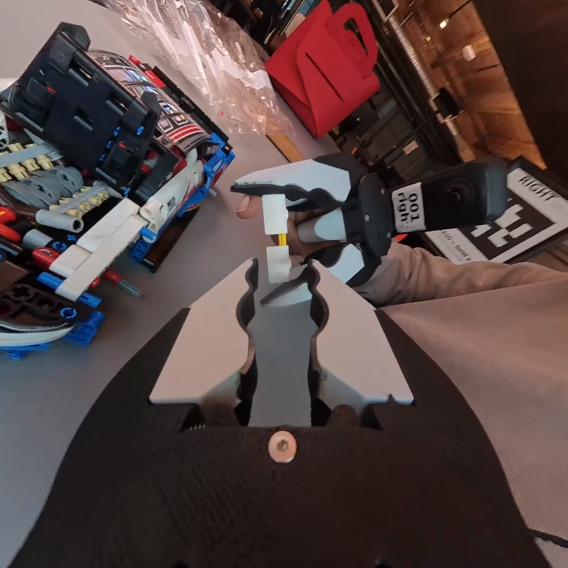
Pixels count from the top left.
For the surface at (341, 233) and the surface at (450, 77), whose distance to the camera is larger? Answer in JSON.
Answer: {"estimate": "surface at (450, 77)"}
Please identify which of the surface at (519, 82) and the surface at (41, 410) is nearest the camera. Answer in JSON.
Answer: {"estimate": "surface at (41, 410)"}
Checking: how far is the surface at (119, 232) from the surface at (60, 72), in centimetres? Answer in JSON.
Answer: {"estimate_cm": 7}
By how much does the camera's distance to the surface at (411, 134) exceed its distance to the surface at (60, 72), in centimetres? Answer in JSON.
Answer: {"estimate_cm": 351}
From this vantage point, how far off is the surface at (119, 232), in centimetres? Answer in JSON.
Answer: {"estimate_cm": 13}
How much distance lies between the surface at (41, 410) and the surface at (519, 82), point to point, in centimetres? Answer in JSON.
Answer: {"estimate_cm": 501}
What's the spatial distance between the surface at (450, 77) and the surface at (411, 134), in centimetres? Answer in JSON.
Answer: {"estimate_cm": 244}
